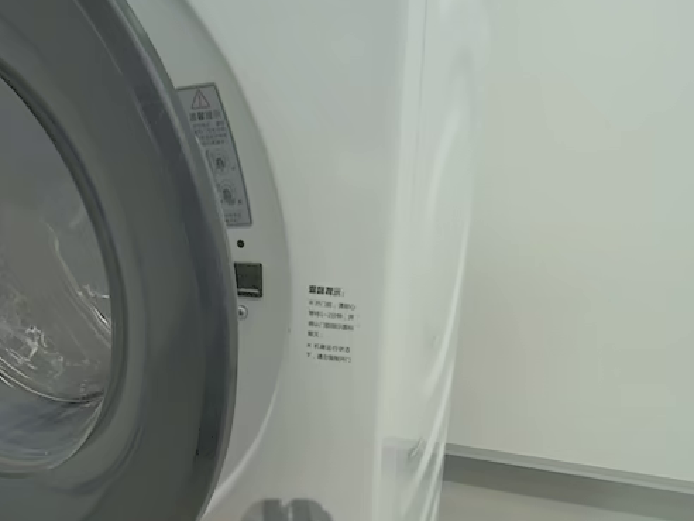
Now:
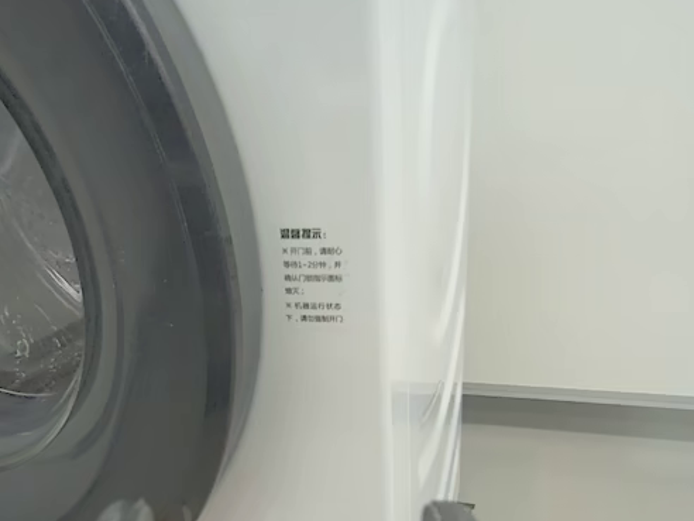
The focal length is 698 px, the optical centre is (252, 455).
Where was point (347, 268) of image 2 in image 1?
[358, 321]
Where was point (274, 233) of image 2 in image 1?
[304, 288]
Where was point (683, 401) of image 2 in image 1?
[645, 479]
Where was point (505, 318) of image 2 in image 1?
[490, 388]
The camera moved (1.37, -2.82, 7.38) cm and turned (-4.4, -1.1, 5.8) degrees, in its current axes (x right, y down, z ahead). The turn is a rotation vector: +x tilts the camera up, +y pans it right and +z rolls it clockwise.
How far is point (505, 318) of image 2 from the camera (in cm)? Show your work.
Same point in image 1: (490, 388)
Lens distortion: small
Corrected for the turn = (490, 388) rotated by (4.4, 1.1, -5.8) degrees = (497, 308)
Shift in y = 308 - 318 = -10 px
Pixels from centre = 308 - 455 = -147 px
Depth = (focal length · move down - pixels from centre · move ahead) / shift = (698 · (-2.82) - (-147) · 7.38) / (-10) = (-1968.36 - (-1084.86)) / (-10) = -883.5 / (-10) = 88.3 cm
